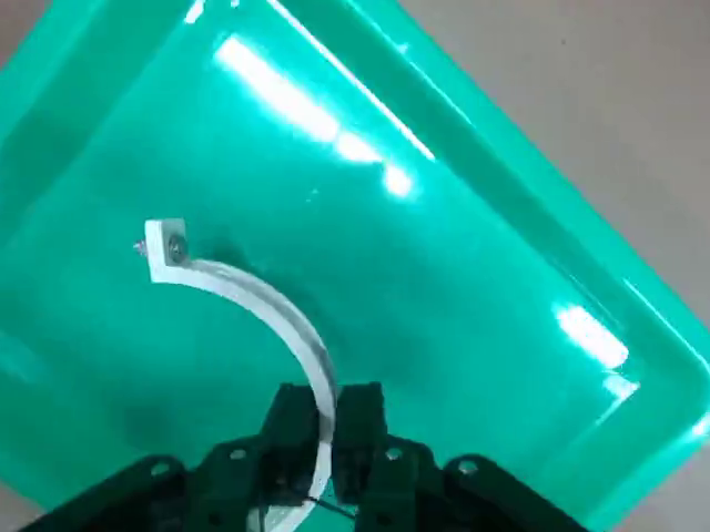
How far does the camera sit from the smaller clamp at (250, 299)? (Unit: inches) 5.1
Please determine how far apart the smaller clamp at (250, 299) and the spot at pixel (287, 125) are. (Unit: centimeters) 9.7
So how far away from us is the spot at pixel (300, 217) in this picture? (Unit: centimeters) 20.1
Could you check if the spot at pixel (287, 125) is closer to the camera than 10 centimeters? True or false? false
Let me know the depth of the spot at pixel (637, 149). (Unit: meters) 0.203
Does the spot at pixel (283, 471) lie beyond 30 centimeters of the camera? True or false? false
